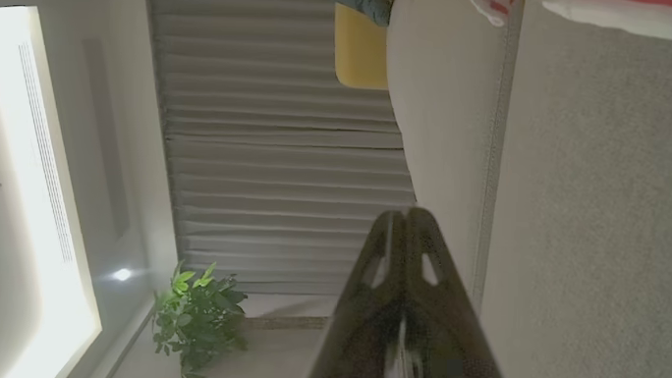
Between point column 587, row 108 and point column 114, row 3, the more distant from the lens is point column 114, row 3.
The actual distance between point column 13, row 20 and point column 587, row 108 is close to 3.05 m.
Relative to the camera, point column 226, row 312 sits at a depth of 3.83 m.
In the comparison between point column 317, row 231 and point column 13, row 20, the closer to the camera is point column 13, row 20.
